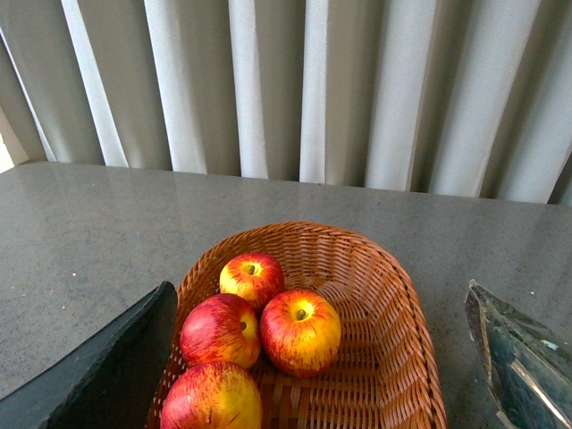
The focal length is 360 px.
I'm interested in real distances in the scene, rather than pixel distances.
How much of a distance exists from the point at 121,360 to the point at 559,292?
1.777 feet

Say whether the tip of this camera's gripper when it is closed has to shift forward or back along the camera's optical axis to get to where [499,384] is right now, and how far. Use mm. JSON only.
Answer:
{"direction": "back", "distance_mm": 18}

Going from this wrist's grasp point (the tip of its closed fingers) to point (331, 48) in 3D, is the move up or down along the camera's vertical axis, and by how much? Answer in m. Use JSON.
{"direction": "up", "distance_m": 0.288}

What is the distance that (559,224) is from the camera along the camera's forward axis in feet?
1.917

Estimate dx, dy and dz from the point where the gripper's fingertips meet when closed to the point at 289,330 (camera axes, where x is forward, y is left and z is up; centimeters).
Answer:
(20.2, 0.6, -7.3)

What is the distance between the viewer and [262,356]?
33.7 centimetres

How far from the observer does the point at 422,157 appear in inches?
26.56

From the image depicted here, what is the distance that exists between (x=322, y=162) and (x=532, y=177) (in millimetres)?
378

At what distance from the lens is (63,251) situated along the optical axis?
527 mm

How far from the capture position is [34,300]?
1.446 feet

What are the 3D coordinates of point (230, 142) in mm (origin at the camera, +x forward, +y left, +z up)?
(733, 114, 158)

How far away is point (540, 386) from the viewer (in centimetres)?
7.2

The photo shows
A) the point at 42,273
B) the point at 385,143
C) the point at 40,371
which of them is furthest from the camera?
the point at 385,143

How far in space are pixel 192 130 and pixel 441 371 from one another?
0.568 meters

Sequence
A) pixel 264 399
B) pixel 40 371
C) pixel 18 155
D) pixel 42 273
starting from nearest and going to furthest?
pixel 264 399
pixel 40 371
pixel 42 273
pixel 18 155

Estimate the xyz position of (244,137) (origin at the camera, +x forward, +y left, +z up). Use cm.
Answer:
(68.5, 7.9, 15.8)

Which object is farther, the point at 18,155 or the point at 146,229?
the point at 18,155

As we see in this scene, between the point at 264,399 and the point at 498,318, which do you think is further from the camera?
the point at 264,399

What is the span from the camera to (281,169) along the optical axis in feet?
2.389

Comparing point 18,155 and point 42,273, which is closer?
point 42,273

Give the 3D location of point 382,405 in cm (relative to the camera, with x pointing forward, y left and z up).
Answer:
(30.5, -8.3, -16.0)

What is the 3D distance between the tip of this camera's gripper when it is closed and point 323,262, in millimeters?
353

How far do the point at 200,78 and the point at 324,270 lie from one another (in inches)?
16.40

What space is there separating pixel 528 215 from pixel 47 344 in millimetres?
727

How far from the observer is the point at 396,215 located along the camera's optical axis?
60.7cm

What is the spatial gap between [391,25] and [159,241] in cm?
48.4

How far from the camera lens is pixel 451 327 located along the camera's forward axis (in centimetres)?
40.2
